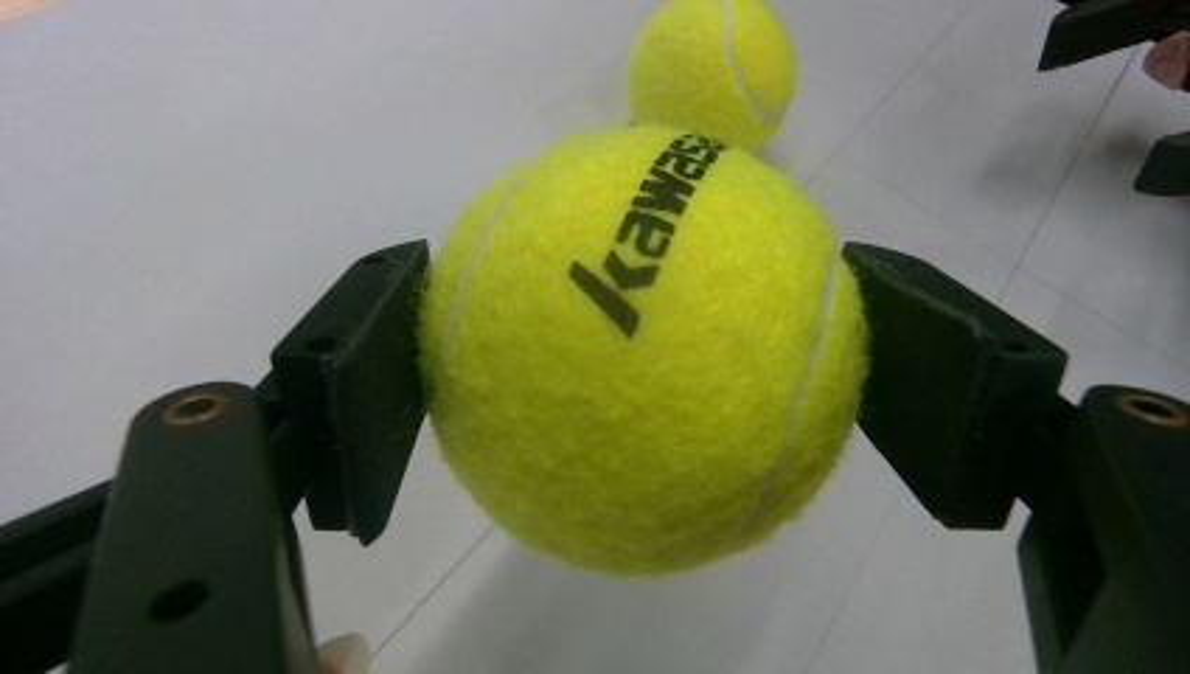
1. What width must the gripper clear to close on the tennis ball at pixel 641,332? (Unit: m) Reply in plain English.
The estimated width of the tennis ball at pixel 641,332 is 0.07 m.
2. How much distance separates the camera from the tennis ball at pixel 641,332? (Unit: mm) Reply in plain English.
The range from the camera to the tennis ball at pixel 641,332 is 78 mm.
